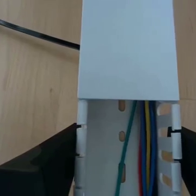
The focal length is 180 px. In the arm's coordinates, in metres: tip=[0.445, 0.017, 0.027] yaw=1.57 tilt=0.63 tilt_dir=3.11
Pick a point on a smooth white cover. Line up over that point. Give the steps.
Smooth white cover: pixel (128, 49)
Where the gripper would land: (124, 132)
Offset right in the picture ≈ -0.001 m
Offset up in the picture ≈ 0.037 m
Picture right, in the arm's axes = (cos(yaw), sin(yaw)) = (cos(1.57), sin(1.57)) = (0.001, 1.000)
Picture up, in the arm's axes = (-sin(yaw), cos(yaw)) = (-1.000, 0.001)
Move = offset right × picture right + offset up × picture up = -0.001 × (0.001, 1.000) + 0.037 × (-1.000, 0.001) = (-0.037, -0.001) m
Target = tip + move = (0.445, 0.017) + (-0.037, -0.001) = (0.408, 0.016) m
Length of the move = √((-0.037)² + (-0.001)²) = 0.037 m
Lined up before the move (within 0.02 m)? 0.037 ≥ 0.02, so no
